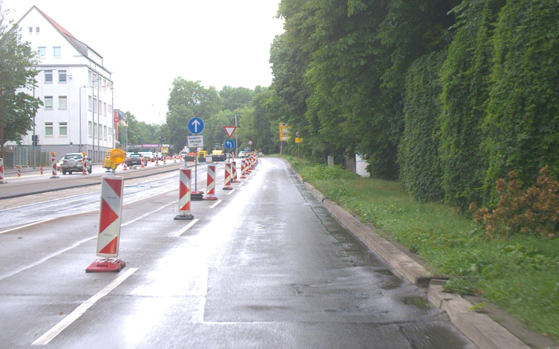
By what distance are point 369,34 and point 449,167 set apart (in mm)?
6331

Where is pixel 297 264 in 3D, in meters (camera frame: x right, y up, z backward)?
(0.25, -1.27, -15.46)

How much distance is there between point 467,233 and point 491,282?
626cm

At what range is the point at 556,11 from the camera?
1785 cm

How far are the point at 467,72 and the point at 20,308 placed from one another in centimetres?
1395

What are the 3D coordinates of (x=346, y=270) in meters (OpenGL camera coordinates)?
(0.91, -1.29, -14.89)

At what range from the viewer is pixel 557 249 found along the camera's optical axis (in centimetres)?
1449

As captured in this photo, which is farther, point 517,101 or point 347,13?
point 347,13

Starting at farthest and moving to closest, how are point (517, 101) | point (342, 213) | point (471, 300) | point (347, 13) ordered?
point (347, 13)
point (342, 213)
point (517, 101)
point (471, 300)

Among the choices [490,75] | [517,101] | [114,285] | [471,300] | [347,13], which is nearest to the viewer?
[471,300]

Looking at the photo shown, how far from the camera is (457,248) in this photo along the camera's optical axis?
586 inches

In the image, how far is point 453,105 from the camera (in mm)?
23346

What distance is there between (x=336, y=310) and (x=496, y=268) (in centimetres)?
280

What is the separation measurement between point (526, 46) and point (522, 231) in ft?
11.3

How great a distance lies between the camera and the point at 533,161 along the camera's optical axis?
17951 mm

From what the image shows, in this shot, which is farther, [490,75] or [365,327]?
[490,75]

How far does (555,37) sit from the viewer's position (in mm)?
17870

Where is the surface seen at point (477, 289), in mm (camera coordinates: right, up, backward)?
(1988, -1151, -11003)

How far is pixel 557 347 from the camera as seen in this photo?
8.23 metres

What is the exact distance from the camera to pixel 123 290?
40.4 feet

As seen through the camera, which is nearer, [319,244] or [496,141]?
[319,244]

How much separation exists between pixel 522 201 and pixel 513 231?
1.07m

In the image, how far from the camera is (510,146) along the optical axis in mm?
18290
